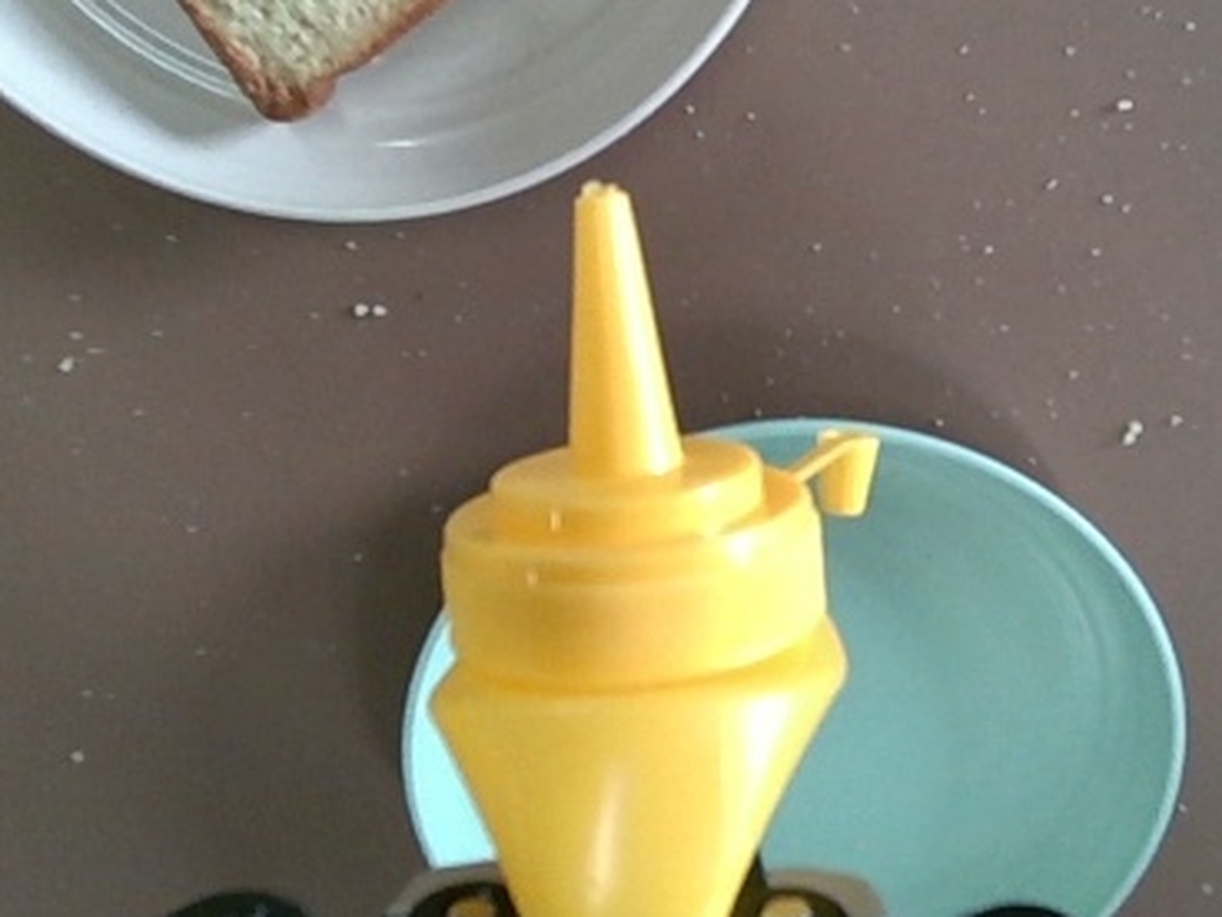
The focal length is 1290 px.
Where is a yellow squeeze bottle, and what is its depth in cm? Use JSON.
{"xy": [632, 699], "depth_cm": 11.0}
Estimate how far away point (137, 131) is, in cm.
26.4
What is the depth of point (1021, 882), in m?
0.359
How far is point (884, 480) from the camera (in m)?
0.309
